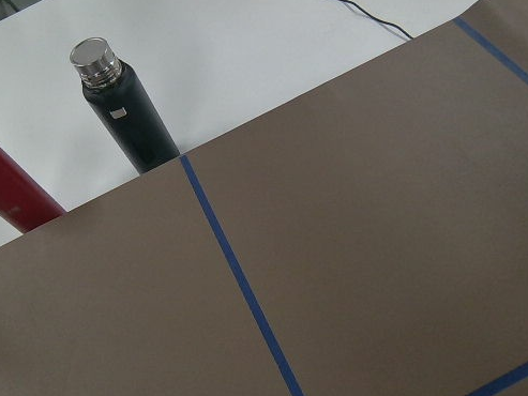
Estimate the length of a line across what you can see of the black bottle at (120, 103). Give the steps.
True size ≈ 6.4 cm
Endpoints: (99, 116), (144, 90)
Size in pixels = √((144 - 99)² + (116 - 90)²) = 52 px
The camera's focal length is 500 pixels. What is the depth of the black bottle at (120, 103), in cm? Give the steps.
Distance = focal length × true size / size in pixels = 500 × 6.4 / 52 = 61.5 cm
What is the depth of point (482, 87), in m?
0.587
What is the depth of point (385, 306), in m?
0.483
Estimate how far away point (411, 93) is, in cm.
60.6
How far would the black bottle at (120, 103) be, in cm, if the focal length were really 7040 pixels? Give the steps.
Distance = focal length × true size / size in pixels = 7040 × 6.4 / 52 = 866.5 cm
